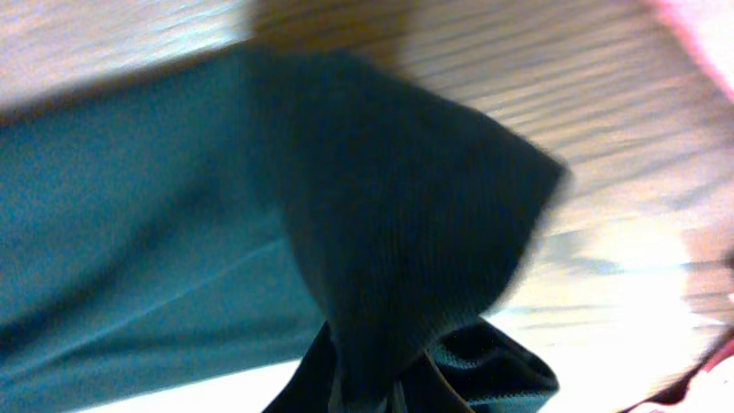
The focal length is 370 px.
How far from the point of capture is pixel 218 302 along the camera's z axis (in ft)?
0.555

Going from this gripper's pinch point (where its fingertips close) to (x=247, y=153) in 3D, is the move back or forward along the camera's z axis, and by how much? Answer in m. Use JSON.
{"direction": "forward", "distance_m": 0.035}

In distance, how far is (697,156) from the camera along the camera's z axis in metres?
0.144

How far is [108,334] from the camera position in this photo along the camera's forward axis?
17.5 centimetres

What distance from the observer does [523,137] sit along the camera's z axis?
0.443ft

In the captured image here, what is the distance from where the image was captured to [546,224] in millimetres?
158

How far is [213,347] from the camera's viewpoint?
187mm

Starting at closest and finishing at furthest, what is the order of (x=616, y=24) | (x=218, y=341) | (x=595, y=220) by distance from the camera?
1. (x=616, y=24)
2. (x=595, y=220)
3. (x=218, y=341)

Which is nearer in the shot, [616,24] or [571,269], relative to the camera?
[616,24]

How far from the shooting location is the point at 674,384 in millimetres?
236

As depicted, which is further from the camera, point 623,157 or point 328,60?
point 623,157

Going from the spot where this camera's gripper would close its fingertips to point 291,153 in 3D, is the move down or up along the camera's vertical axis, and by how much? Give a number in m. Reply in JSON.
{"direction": "up", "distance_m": 0.053}

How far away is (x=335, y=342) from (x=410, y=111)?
0.080 m

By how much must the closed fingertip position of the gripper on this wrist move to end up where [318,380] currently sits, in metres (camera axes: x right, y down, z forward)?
(-0.007, -0.006, -0.033)

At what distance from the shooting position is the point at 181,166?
0.433 feet

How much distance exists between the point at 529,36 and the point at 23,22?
150mm

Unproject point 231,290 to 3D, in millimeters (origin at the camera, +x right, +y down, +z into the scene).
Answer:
(-59, 38, 165)

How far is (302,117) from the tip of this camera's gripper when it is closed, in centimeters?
7.3

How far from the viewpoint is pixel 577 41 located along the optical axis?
11.8cm

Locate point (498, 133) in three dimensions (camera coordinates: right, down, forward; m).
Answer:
(0.048, -0.025, 0.132)

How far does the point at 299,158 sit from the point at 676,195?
0.508ft

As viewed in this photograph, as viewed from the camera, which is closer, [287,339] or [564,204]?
[564,204]

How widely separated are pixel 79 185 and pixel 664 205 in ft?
0.757

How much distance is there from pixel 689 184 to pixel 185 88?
19.6cm

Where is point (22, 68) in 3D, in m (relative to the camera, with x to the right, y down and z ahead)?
(-0.105, -0.042, 0.113)

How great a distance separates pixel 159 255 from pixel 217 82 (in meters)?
0.077

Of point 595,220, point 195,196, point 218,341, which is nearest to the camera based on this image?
point 195,196
